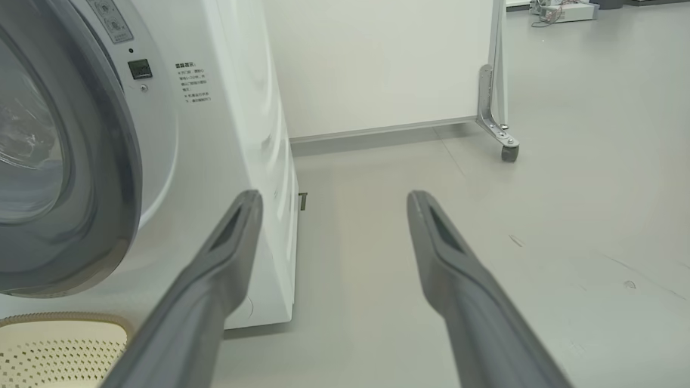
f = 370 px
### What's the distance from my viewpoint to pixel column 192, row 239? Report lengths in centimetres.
52.3 centimetres

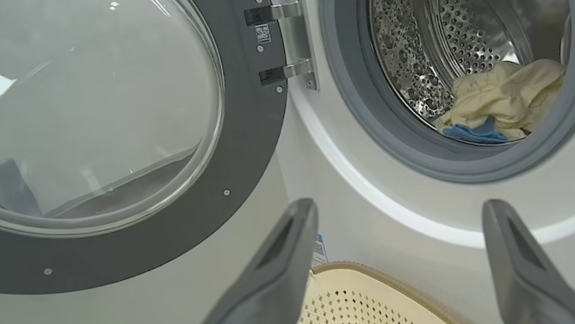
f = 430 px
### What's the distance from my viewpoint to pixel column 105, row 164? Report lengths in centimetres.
49.4 centimetres

